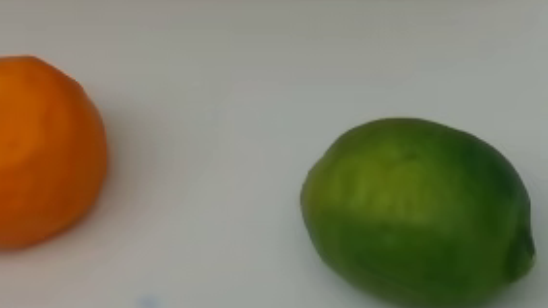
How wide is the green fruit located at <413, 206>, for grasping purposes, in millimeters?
82 millimeters

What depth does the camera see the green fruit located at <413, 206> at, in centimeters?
38.6 centimeters

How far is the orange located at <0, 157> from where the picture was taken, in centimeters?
41.9 centimeters

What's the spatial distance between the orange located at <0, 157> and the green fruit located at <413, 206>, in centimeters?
15.1 centimeters

